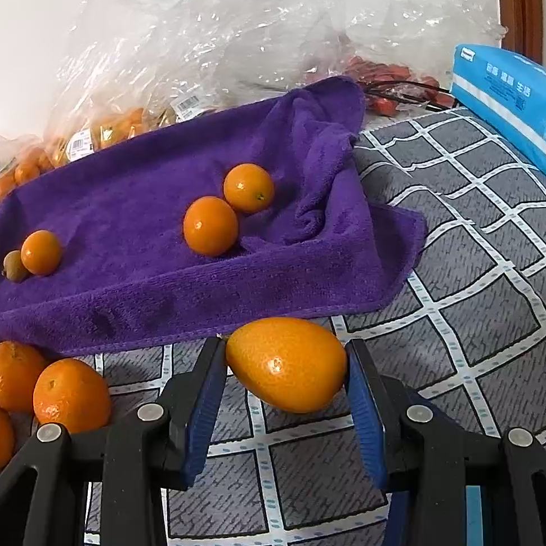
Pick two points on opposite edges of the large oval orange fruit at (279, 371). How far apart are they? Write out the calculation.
Actual span: about 2.9 cm
Edges: (263, 400), (308, 321)
Span in the image = sqrt((308 - 263)^2 + (400 - 321)^2) = 91 px
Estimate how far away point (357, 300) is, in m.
0.152
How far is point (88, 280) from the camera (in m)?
0.205
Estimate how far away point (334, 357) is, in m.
0.103
